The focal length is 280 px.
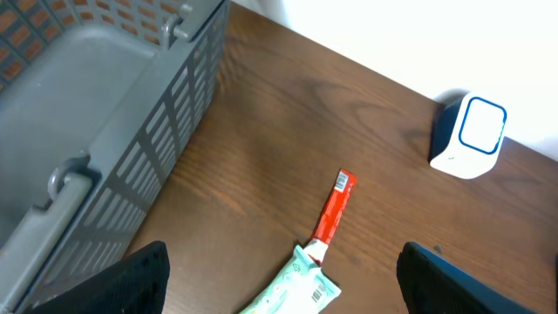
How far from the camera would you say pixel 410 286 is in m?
0.087

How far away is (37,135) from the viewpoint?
36.9cm

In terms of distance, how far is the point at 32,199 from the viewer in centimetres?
34.6

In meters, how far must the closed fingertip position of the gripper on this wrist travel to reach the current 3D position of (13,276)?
0.107

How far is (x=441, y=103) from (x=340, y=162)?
0.862 feet

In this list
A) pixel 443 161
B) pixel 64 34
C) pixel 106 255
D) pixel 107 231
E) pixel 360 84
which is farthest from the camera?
pixel 360 84

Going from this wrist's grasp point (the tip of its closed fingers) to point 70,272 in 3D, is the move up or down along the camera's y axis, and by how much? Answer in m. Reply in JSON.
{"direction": "down", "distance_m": 0.045}

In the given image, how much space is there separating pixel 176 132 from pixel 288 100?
24.2 cm

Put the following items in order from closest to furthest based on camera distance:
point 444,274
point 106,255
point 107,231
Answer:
point 444,274
point 107,231
point 106,255

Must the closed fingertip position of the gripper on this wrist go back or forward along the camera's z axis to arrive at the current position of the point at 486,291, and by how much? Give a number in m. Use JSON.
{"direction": "back", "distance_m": 0.033}

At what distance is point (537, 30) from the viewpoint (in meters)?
0.381

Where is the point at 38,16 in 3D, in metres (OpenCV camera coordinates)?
(-0.311, -0.181, 0.360)

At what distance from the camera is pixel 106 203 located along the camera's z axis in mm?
195

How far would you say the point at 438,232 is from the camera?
464 millimetres

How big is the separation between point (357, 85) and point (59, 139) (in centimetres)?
47.7

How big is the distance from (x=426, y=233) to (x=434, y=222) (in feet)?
0.082

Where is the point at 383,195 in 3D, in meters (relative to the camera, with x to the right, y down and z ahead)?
(0.168, 0.063, 0.466)

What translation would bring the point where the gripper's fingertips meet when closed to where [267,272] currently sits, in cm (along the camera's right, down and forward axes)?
(-1.8, 12.6, 29.7)

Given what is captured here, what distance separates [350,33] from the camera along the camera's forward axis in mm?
501

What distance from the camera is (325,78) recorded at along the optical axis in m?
0.521

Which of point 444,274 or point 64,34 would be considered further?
point 64,34

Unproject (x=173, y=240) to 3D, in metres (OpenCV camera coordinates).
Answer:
(-0.146, 0.112, 0.381)

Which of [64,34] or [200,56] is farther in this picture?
[64,34]

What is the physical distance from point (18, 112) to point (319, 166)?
428mm

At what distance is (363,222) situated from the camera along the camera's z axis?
44.4cm

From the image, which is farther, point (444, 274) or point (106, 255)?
point (106, 255)

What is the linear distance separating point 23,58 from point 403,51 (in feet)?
1.861
